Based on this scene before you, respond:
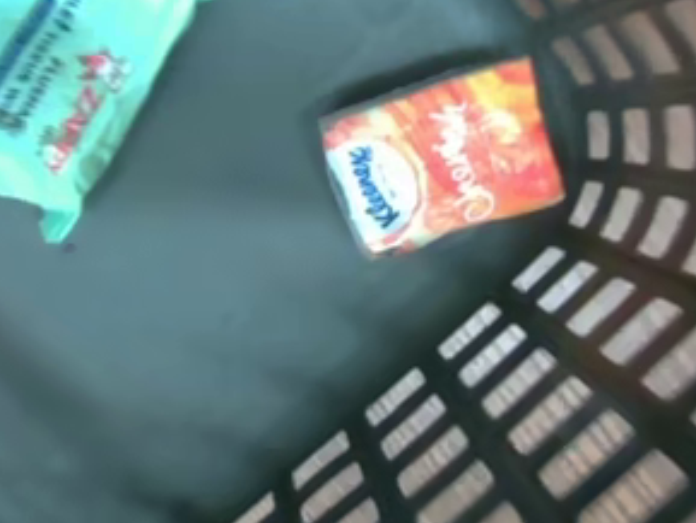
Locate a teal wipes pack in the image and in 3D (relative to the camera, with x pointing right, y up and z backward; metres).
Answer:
(44,25), at (-0.098, 0.076, -0.251)

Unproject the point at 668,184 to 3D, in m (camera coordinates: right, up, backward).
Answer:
(0.096, 0.023, -0.237)

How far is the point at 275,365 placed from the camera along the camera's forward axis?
303 mm

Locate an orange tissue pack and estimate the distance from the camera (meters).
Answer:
(441, 153), 0.267 meters

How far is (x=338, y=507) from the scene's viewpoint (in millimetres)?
257

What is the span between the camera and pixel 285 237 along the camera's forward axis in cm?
29.6

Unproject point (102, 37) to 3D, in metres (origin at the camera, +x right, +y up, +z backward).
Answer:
(-0.080, 0.073, -0.254)

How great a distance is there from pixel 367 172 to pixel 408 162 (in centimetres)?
1.4

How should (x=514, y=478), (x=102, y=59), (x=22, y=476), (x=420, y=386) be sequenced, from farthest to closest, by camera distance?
(x=22, y=476) > (x=420, y=386) > (x=102, y=59) > (x=514, y=478)

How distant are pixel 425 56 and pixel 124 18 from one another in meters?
0.11

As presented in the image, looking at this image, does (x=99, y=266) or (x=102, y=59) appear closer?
(x=102, y=59)

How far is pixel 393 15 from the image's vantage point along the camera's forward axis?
287 millimetres

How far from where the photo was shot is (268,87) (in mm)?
286

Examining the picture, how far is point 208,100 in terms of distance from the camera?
28.4cm

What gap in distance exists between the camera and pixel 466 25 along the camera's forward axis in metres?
0.29

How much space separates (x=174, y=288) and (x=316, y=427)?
7.7cm

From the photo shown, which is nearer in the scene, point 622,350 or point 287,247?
point 622,350

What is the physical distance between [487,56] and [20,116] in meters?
0.17

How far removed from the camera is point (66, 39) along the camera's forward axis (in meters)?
0.25
